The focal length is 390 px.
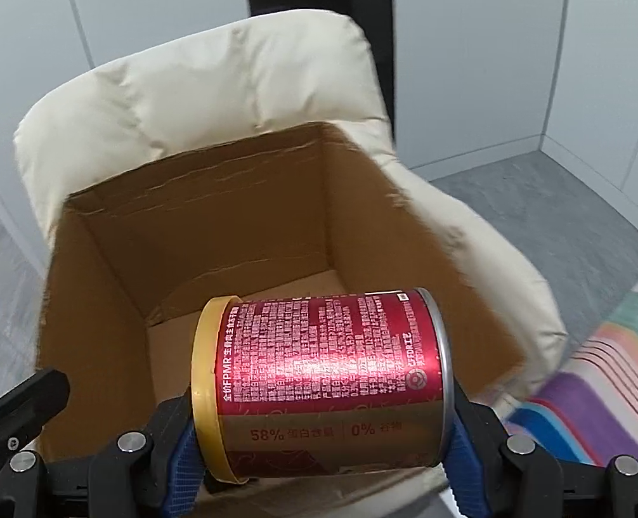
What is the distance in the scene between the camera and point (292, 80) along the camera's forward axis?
48.8cm

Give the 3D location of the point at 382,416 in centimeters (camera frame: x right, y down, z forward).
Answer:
(1.4, 3.5, 8.1)

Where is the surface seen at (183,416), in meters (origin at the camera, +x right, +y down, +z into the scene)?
(-0.032, 0.037, 0.084)

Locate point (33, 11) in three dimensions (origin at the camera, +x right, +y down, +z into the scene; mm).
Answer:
(-601, -527, 530)

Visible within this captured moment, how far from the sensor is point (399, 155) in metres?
1.202

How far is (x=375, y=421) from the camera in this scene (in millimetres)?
81

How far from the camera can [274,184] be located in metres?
0.406

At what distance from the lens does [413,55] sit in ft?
3.186

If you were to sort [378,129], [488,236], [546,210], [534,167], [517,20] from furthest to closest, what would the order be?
[534,167] > [546,210] > [517,20] > [378,129] > [488,236]

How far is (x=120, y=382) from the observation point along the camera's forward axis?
322 mm

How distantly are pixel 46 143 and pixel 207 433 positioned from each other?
0.476 meters

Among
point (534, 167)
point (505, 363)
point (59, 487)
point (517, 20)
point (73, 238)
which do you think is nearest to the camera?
point (59, 487)

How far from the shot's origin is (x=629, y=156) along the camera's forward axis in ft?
3.307

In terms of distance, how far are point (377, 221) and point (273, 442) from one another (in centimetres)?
26.7

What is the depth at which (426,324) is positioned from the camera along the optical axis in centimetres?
9.1

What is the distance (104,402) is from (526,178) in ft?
4.831

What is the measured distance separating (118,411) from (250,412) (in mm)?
280

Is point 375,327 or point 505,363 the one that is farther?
point 505,363

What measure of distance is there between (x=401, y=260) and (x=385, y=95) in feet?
2.856

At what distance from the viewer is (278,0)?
29.59 inches

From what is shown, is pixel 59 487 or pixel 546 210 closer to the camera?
pixel 59 487

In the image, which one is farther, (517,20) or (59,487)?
(517,20)

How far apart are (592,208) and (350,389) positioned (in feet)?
4.864
